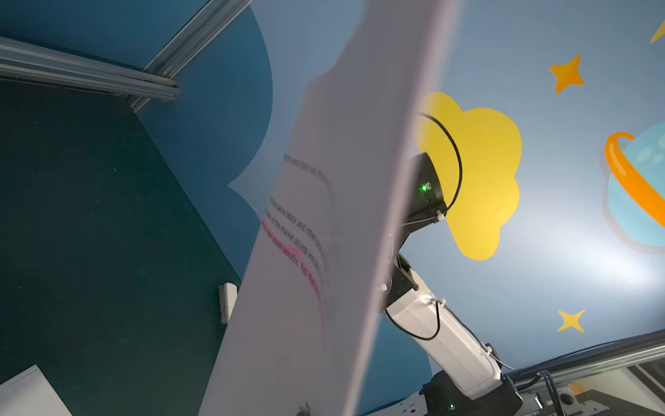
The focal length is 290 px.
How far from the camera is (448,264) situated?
2.252 feet

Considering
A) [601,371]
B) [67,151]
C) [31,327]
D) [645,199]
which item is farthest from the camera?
[601,371]

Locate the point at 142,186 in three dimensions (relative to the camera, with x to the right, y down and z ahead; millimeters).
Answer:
(-375, -38, 560)

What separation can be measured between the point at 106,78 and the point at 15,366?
416mm

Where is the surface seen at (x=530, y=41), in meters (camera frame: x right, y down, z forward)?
(0.344, -0.267, 0.579)

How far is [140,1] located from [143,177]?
0.27 metres

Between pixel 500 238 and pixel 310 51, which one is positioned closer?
pixel 310 51

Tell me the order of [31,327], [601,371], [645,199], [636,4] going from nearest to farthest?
[31,327] → [636,4] → [645,199] → [601,371]

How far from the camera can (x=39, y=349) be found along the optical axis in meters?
0.30

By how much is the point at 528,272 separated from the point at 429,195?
0.50 m

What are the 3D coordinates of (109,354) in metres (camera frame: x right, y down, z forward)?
(-0.307, 0.187, 0.360)

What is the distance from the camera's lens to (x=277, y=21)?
0.61 metres

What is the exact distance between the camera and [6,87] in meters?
0.42

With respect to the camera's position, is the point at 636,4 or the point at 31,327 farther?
the point at 636,4

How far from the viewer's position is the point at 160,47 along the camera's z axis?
60.3 centimetres

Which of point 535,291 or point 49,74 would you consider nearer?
point 49,74

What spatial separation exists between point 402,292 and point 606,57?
558 millimetres

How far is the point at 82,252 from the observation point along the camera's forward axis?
395 millimetres

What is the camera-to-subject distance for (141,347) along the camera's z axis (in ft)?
1.32

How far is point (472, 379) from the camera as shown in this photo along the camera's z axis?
0.38 m

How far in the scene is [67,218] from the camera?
1.312 ft

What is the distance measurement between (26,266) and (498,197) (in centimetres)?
79.0

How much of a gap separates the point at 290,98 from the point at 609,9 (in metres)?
0.56
